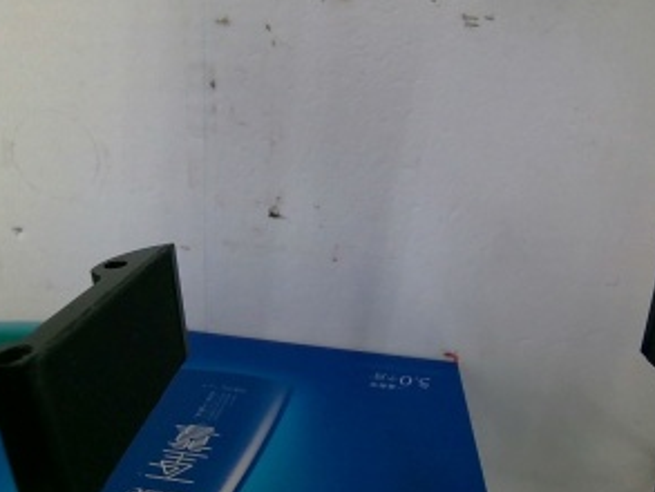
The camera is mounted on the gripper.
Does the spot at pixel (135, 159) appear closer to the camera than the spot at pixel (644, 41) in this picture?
nope
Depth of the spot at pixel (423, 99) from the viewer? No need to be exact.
roughly 25 cm
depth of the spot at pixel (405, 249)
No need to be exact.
roughly 28 cm
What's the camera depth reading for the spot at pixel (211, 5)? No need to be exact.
roughly 25 cm
